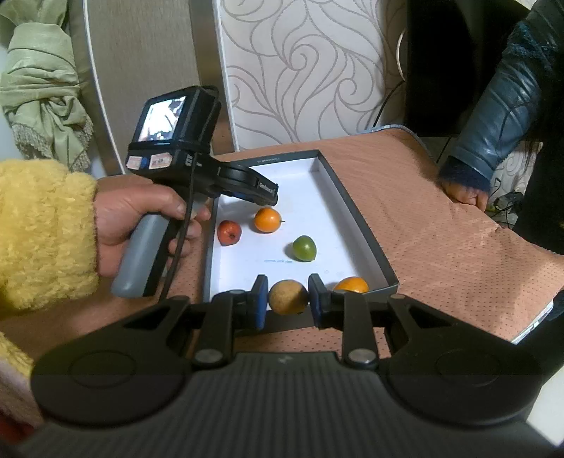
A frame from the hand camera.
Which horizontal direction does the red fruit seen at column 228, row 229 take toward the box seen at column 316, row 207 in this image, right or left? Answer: right
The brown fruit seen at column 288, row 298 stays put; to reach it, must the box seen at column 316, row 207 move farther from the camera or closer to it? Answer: closer
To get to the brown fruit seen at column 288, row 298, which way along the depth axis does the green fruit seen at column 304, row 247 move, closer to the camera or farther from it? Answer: closer
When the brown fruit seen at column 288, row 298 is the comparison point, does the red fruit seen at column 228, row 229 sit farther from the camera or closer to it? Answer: farther
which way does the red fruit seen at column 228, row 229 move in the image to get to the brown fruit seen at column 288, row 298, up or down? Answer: down
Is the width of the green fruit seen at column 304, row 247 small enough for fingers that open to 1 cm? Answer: no
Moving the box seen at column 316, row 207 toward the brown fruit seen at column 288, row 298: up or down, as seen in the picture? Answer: down
